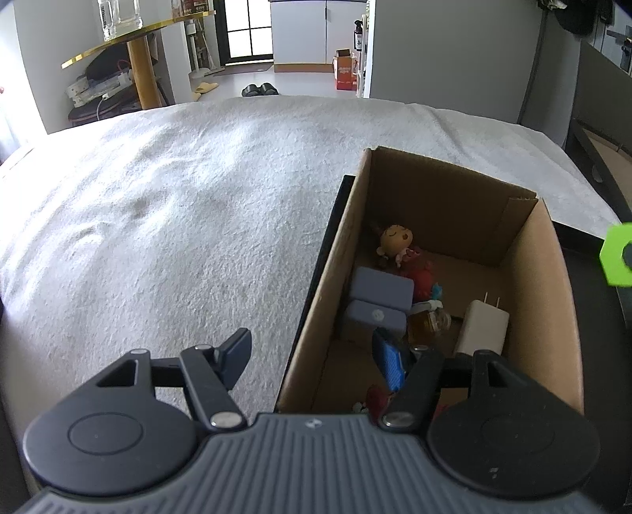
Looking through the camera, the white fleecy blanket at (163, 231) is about 295 mm away.
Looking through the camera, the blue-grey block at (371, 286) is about 188 mm away.
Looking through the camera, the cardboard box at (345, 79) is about 1784 mm away.
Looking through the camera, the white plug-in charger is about 183 mm away.
